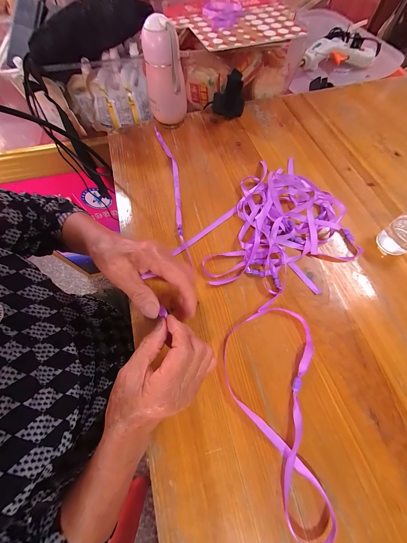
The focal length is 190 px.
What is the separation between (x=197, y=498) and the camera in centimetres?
20.3

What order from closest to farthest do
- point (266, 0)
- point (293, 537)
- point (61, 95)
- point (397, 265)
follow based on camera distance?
point (293, 537)
point (397, 265)
point (61, 95)
point (266, 0)

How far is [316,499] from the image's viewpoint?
0.198 m

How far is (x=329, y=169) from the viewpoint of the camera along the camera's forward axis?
0.392 m

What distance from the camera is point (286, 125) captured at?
434mm

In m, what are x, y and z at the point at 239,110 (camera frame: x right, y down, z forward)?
(0.083, -0.366, 0.441)

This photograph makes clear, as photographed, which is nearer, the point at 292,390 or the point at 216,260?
the point at 292,390

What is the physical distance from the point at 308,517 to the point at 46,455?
0.267 m

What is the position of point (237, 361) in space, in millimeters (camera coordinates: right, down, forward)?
(44, 117, 252)

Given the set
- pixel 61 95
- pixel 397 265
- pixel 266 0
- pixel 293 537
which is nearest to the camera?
pixel 293 537

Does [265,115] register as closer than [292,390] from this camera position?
No

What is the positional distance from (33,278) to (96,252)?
11.5 centimetres

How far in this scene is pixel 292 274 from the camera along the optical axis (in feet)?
0.972

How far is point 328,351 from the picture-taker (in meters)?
0.254

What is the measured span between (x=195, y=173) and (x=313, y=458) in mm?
454

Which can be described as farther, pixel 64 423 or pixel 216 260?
pixel 216 260

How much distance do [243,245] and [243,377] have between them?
0.602 feet

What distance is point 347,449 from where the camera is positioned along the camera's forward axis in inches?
8.39

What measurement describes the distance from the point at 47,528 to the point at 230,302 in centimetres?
29.8

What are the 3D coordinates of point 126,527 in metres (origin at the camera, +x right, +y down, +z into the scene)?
(-0.237, 0.793, 0.599)

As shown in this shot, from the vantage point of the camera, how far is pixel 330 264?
11.94 inches

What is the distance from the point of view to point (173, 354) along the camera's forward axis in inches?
6.64

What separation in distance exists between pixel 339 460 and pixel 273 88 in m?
0.737
